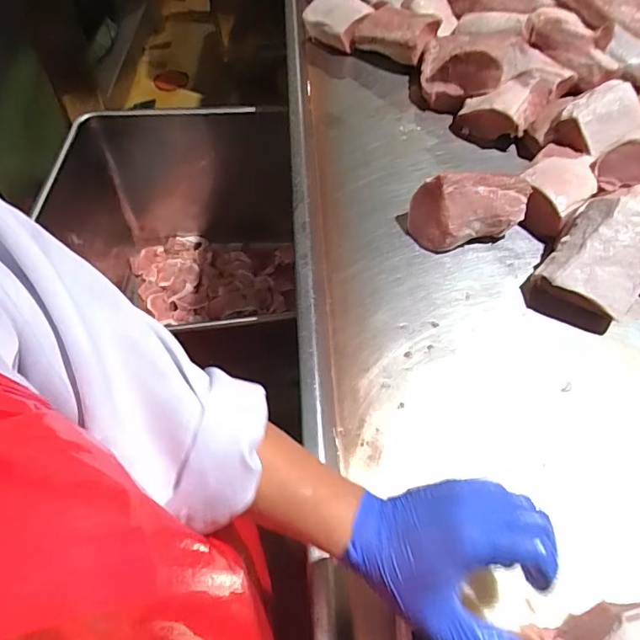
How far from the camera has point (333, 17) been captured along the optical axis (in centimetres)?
110.5

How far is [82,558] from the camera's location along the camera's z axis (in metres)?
0.20

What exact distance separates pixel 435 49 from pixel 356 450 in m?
0.84

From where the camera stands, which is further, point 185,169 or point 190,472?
point 185,169

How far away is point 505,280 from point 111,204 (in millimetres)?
1300

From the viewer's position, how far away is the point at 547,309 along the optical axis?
0.72 meters

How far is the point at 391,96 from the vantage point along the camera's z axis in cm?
100.9

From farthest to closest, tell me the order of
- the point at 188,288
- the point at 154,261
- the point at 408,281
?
the point at 154,261 → the point at 188,288 → the point at 408,281

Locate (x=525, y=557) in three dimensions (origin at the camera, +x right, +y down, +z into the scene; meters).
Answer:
(0.124, 0.142, 0.294)

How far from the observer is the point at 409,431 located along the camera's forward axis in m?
0.63

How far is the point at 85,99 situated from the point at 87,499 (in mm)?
2242

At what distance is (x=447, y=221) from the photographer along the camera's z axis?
2.465 feet

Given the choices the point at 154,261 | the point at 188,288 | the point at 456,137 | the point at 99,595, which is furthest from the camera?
the point at 154,261

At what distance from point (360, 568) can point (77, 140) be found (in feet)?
4.60

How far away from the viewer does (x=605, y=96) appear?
831 millimetres

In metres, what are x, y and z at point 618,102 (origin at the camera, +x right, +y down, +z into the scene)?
(0.507, -0.370, 0.832)

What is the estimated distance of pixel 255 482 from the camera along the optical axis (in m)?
0.33

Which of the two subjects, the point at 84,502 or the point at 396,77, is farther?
the point at 396,77

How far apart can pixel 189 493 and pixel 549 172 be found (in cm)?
75.3

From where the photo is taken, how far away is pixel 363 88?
1.05 meters

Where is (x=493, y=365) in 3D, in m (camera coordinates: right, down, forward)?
(0.238, 0.062, 0.671)

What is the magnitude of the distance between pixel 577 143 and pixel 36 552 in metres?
0.94

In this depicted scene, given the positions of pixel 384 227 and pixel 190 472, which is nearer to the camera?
pixel 190 472
